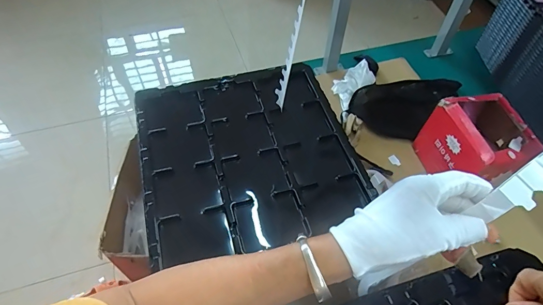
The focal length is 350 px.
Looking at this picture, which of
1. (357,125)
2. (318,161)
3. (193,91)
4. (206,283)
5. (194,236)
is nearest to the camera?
(206,283)

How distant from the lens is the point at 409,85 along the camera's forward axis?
0.825m

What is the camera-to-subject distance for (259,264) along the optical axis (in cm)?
30.0

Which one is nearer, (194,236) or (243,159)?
(194,236)

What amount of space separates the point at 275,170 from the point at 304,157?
0.172 ft

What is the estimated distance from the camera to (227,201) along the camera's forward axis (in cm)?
50.6

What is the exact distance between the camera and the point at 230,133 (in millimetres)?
583

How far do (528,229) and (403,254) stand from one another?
576 millimetres

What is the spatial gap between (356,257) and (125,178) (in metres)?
1.092

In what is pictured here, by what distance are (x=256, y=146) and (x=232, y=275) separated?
0.952ft

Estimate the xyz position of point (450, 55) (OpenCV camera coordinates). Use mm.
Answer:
(464, -251, 898)

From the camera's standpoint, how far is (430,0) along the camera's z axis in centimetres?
202.6

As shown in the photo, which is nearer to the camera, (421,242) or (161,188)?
(421,242)

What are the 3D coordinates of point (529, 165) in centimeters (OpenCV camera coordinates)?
(21.3, 1.1, 28.6)

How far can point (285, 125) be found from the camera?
59.3cm

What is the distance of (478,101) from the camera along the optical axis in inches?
24.16

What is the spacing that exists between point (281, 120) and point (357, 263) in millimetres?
364

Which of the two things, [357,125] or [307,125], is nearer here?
[307,125]

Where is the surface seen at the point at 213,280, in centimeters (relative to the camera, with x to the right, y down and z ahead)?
(-5.1, 11.2, 30.4)

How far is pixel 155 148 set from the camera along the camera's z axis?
22.06 inches

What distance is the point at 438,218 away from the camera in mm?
269

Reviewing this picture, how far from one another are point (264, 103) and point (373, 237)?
0.391 metres

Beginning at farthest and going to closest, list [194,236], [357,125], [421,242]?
[357,125] → [194,236] → [421,242]
